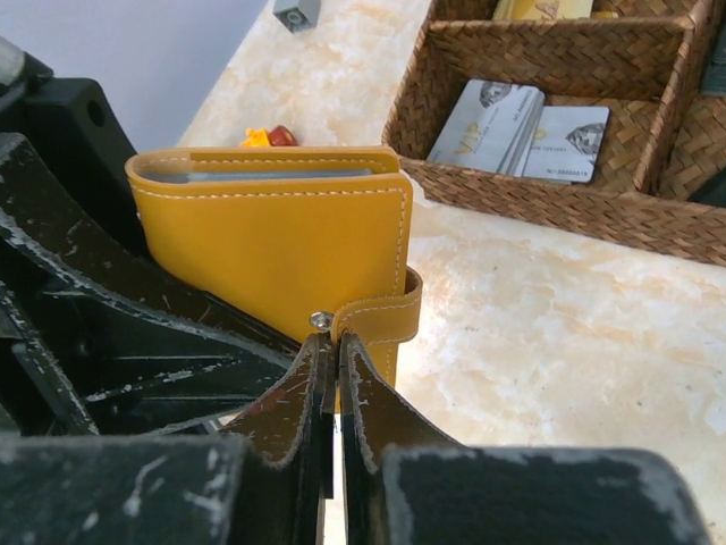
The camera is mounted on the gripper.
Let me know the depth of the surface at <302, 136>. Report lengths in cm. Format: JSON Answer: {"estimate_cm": 46.1}
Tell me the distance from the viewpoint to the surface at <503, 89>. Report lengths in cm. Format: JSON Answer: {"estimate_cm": 35.1}
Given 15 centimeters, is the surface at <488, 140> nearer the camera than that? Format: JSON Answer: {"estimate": false}
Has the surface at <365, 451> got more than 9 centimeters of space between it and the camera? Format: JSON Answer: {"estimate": false}
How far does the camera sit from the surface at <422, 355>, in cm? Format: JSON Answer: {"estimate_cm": 35.0}
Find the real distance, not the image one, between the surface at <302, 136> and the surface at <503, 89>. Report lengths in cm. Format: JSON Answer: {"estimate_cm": 19.1}
